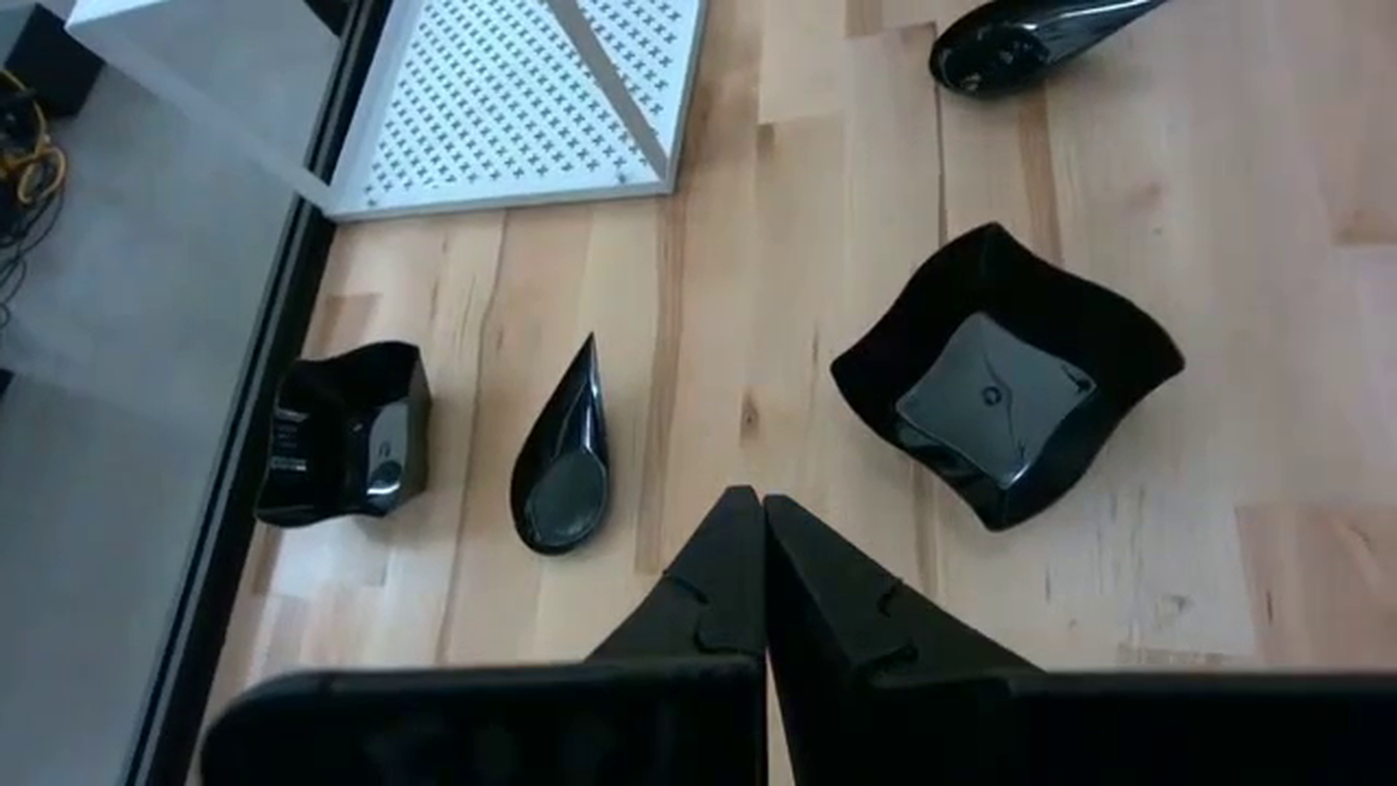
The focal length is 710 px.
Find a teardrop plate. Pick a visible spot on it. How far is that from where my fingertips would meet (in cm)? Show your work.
Where the fingertips would meet: pixel (770, 523), depth ~ 11.0 cm
Teardrop plate: pixel (564, 446), depth ~ 31.6 cm
Forward = object depth - fingertip depth = 31.6 - 11.0 = 20.6 cm
Right of the fingertips ~ -7.3 cm
Down from the fingertips ~ 0.2 cm
Distance = sqrt(forward**2 + right**2 + down**2) = sqrt(20.6**2 + (-7.3)**2 + 0.2**2) = 21.9 cm
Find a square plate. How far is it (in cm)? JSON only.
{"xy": [1005, 405], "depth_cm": 26.7}
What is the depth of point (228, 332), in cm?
181.5
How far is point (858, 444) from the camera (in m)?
0.286
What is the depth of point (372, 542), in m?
0.352
